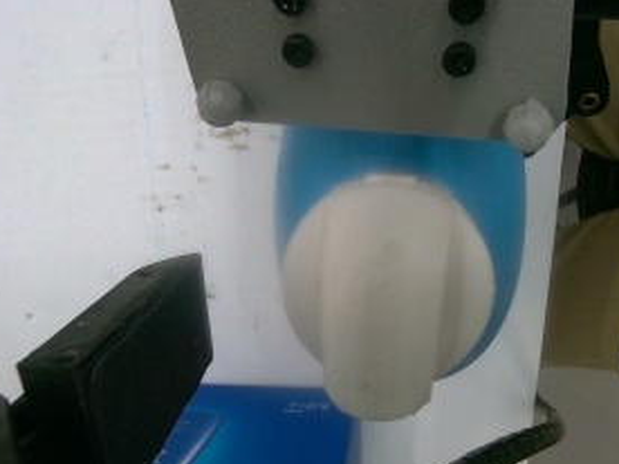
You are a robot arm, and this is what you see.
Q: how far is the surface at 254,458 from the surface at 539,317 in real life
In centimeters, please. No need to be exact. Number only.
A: 22
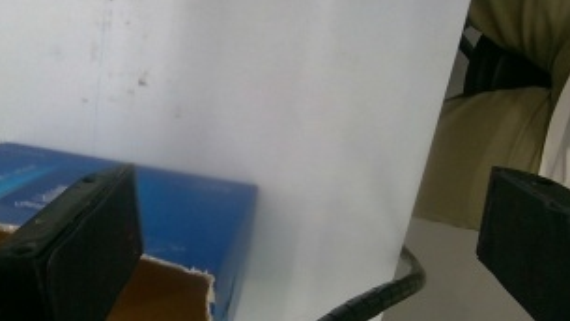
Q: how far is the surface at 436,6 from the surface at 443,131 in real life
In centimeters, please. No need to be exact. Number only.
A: 20
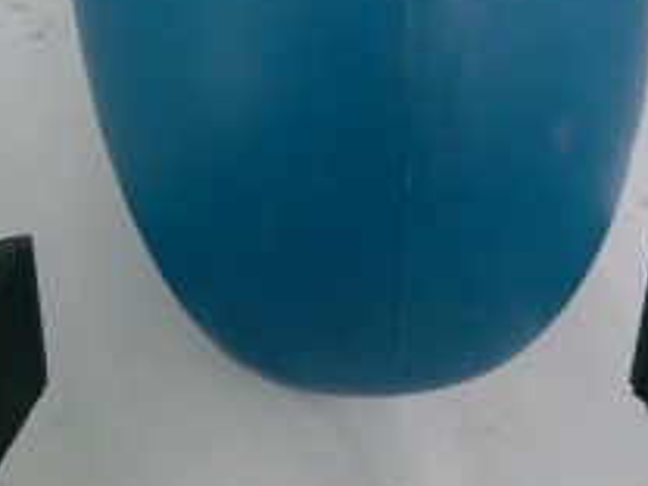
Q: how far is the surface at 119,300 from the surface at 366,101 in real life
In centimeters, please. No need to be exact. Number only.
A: 17
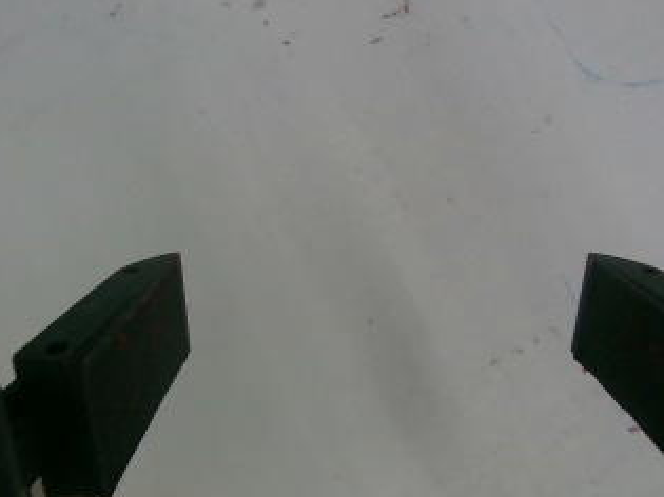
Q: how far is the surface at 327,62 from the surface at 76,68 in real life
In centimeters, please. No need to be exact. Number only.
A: 12
